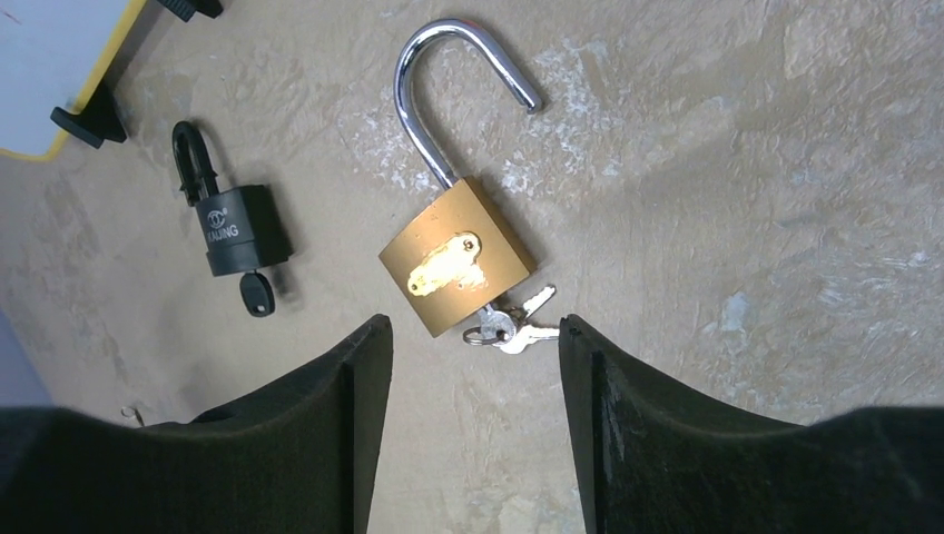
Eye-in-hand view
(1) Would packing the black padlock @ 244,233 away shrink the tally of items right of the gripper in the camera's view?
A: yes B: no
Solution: B: no
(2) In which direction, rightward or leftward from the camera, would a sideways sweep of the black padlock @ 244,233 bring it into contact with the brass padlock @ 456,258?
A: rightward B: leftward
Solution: A: rightward
